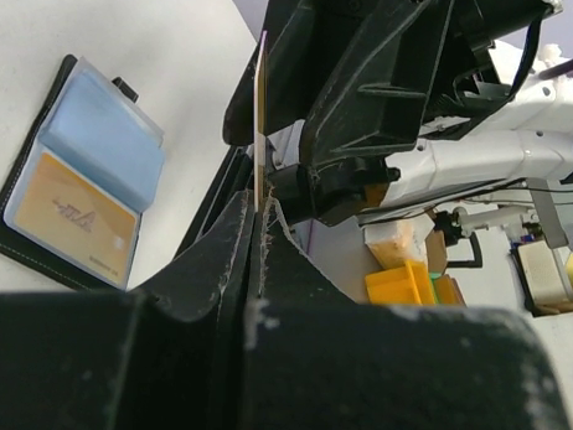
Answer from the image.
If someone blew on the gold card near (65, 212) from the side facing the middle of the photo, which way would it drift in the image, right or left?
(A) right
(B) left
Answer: (B)
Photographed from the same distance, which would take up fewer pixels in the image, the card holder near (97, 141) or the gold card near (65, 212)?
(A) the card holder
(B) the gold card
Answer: (B)
